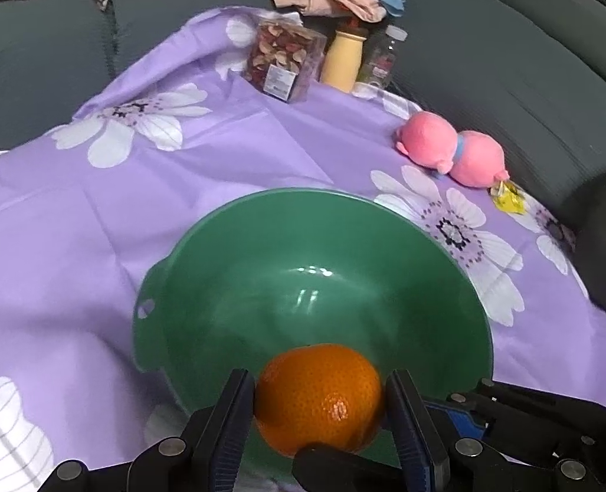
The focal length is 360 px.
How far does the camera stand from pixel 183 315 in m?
0.211

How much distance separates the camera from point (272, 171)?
0.389 metres

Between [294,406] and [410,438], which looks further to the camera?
[294,406]

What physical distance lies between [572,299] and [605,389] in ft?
0.495

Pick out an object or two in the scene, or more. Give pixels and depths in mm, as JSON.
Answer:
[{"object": "round orange mandarin", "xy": [319, 399], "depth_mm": 98}, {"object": "wide green plastic bowl", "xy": [313, 246], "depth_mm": 286}]

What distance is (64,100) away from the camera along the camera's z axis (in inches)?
15.97

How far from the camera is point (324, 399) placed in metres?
0.098

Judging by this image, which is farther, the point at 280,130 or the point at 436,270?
the point at 280,130

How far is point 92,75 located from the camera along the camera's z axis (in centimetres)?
42.3

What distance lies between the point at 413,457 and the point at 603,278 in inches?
23.82

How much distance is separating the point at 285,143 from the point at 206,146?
0.093m

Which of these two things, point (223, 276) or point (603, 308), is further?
point (603, 308)

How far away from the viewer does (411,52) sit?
0.618 m

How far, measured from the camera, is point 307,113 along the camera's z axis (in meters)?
0.538

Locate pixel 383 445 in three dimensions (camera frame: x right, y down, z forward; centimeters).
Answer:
(4.8, 12.1, 19.4)

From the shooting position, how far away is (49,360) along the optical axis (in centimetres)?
18.2

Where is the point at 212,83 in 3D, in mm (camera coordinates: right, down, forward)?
(-143, -258, 522)

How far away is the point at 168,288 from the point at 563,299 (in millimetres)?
499
